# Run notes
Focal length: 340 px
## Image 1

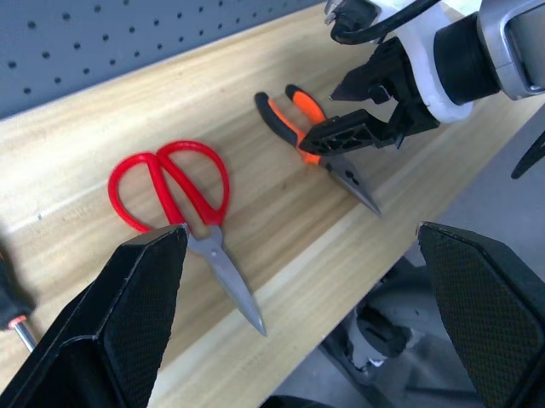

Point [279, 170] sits 30.1 centimeters from the camera.
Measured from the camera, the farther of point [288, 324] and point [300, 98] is point [300, 98].
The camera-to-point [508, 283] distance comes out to 6.6 centimeters.
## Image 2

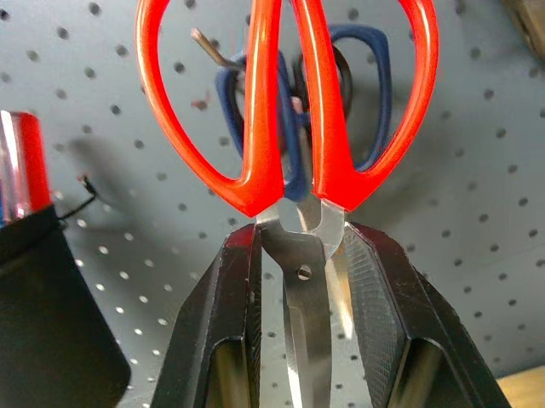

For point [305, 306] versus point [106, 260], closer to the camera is point [305, 306].
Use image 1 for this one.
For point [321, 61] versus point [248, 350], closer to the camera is point [248, 350].
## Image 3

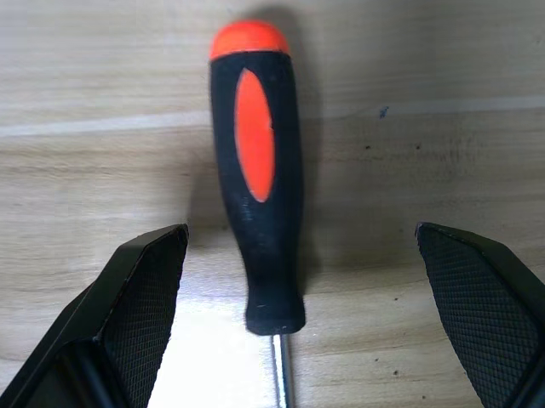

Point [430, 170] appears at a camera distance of 11.3 centimeters.
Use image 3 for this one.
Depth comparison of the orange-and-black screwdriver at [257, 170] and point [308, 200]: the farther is point [308, 200].
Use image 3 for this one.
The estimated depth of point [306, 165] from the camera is 11.1 centimeters.
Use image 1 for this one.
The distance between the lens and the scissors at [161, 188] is 25.4 centimeters.
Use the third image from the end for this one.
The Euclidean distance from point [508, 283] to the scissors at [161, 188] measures 23.0 centimeters.
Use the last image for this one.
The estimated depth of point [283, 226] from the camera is 9.4 centimeters.
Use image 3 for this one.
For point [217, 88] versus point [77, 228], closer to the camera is point [217, 88].
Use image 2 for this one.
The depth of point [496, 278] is 25.2 centimeters.
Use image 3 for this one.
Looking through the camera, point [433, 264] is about 9.3 centimeters away.
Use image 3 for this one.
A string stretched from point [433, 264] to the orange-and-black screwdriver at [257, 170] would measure 5.6 centimeters.
